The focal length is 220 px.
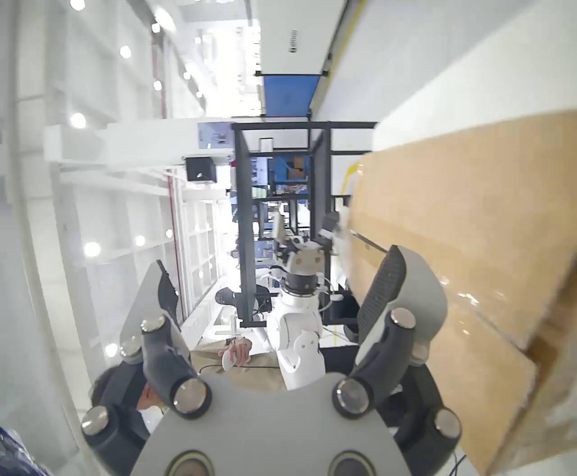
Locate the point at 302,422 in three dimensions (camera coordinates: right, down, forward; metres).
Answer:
(0.007, 0.045, 0.057)

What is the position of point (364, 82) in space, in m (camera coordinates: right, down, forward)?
(0.853, -1.578, 1.971)

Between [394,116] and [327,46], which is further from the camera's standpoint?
[327,46]

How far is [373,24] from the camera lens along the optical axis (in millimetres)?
1688

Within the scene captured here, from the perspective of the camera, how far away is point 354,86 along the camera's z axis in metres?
2.203

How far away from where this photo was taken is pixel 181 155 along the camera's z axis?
3925 millimetres

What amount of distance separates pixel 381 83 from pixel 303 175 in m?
2.416

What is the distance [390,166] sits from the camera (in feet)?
0.826

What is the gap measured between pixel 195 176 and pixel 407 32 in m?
3.836

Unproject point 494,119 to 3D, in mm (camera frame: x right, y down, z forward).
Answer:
(298, -174, 264)

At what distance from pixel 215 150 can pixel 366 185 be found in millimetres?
4254

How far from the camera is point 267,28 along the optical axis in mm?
2349

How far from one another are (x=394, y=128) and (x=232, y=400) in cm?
64.8

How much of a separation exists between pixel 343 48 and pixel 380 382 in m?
3.454

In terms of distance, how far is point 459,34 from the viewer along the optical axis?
2.974 feet

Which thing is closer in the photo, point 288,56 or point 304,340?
point 304,340

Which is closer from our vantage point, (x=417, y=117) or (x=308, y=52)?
(x=417, y=117)

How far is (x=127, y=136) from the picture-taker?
375.1cm

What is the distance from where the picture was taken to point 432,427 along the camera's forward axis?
62 millimetres

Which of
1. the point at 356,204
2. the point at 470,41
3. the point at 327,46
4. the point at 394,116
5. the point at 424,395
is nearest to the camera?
the point at 424,395

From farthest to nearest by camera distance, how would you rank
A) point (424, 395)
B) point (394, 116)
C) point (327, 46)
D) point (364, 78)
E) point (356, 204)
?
point (327, 46) > point (364, 78) > point (394, 116) > point (356, 204) > point (424, 395)

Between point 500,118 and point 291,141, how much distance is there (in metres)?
4.335

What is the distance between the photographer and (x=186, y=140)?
3885mm
